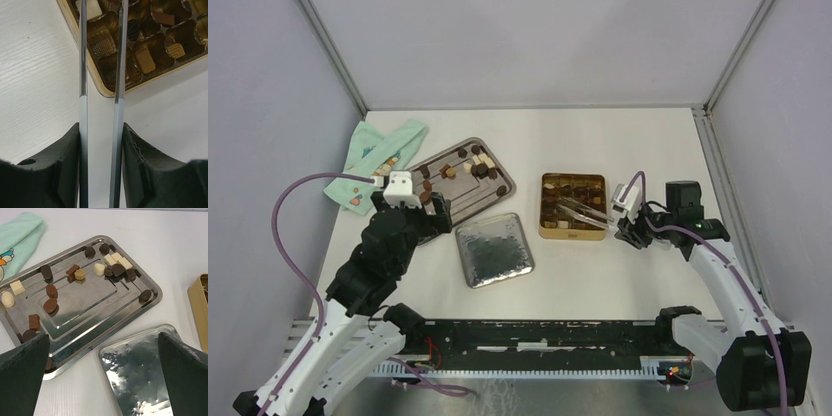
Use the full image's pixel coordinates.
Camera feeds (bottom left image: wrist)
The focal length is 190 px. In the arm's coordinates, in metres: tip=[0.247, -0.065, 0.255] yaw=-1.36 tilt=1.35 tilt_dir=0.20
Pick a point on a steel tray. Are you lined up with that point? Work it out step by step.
Steel tray: pixel (92, 299)
Going straight down, the gripper lands at: (96, 378)
Gap right in the image ≈ -0.013 m
Gap up in the image ≈ 0.179 m
Image right, in the arm's axes = (cos(yaw), sin(yaw)) = (cos(-1.36), sin(-1.36)) = (0.209, -0.978)
Image up, in the arm's axes = (-sin(yaw), cos(yaw)) = (0.978, 0.209)
Move = gap right × image right + gap up × image up = -0.013 × (0.209, -0.978) + 0.179 × (0.978, 0.209) = (0.172, 0.050) m
Target = tip + move = (0.247, -0.065) + (0.172, 0.050) = (0.419, -0.015) m
Length of the move = √(0.172² + 0.050²) = 0.179 m
Lined up (within 0.02 m)? 0.179 ≥ 0.02, so no
